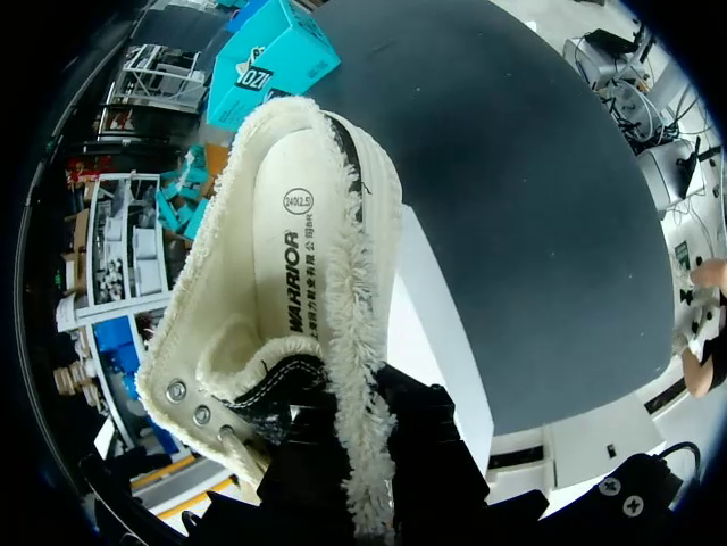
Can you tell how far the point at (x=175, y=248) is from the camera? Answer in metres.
1.595 metres

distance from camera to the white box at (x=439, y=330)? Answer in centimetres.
22.7 centimetres

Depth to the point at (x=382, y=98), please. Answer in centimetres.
32.8 centimetres

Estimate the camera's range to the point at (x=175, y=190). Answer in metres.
1.149 metres

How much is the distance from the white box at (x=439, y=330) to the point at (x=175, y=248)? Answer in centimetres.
227.4 centimetres

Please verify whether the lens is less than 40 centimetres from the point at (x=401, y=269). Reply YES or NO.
YES

